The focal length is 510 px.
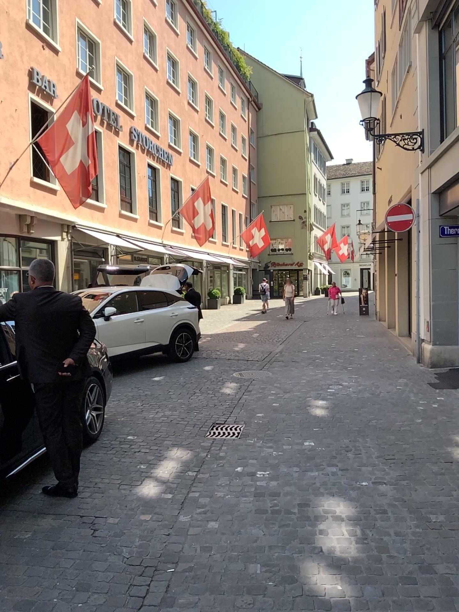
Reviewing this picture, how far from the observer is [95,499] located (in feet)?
12.6

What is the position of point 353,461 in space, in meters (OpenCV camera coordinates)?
(1.08, 1.38, 4.47)

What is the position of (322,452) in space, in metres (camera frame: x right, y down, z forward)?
(0.86, 1.38, 4.77)

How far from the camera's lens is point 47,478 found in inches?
168

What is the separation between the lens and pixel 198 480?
4215 millimetres

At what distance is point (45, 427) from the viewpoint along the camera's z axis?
157 inches

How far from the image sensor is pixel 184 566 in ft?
9.58

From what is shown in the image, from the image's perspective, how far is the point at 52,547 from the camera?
10.3 ft

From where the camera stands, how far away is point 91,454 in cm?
489

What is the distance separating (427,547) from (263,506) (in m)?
1.15

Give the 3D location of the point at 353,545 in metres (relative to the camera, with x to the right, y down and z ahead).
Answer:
(0.74, 1.45, 3.07)

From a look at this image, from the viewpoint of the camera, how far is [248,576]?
2807 millimetres

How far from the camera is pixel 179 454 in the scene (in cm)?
486

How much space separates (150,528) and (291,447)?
195cm
